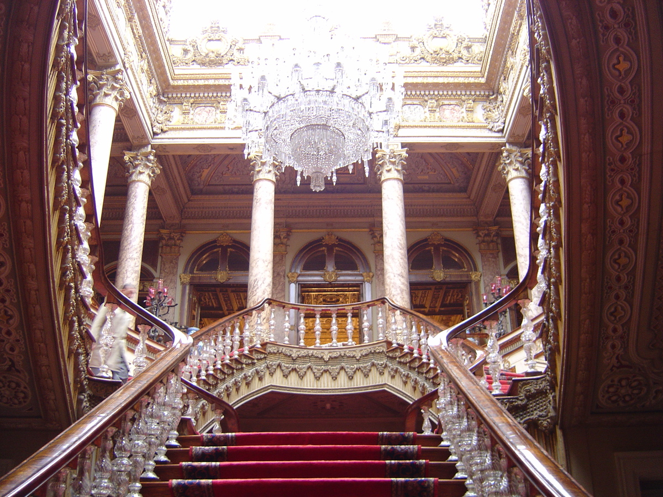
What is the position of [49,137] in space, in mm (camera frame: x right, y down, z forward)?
(-1788, -702, 3834)

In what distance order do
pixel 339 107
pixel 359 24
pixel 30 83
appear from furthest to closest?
pixel 359 24 > pixel 339 107 > pixel 30 83

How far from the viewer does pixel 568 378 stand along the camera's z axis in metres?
4.24

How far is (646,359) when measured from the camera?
4.25m

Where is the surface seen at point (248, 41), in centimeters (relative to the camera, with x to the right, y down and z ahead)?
(-171, -427, 1249)

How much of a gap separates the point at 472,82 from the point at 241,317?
661cm

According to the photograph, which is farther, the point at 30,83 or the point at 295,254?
the point at 295,254

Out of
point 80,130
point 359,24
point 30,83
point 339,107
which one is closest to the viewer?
point 30,83

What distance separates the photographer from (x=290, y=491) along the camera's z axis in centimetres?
334

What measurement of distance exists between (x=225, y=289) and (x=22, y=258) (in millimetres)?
10258

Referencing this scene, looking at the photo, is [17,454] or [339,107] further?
[339,107]

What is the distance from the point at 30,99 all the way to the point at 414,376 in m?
5.23

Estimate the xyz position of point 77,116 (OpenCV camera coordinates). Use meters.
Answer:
(-1.76, -0.91, 4.20)

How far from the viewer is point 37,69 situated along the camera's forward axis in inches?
143

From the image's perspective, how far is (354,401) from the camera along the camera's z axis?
8.18 m

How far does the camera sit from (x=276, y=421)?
28.0 feet

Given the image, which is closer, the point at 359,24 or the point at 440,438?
the point at 440,438

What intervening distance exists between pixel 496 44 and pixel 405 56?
189 cm

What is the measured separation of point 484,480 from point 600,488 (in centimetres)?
181

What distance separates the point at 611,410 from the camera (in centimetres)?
443

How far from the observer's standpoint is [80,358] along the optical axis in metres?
4.44

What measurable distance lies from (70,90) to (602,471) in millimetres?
4546

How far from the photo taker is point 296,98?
7055 millimetres
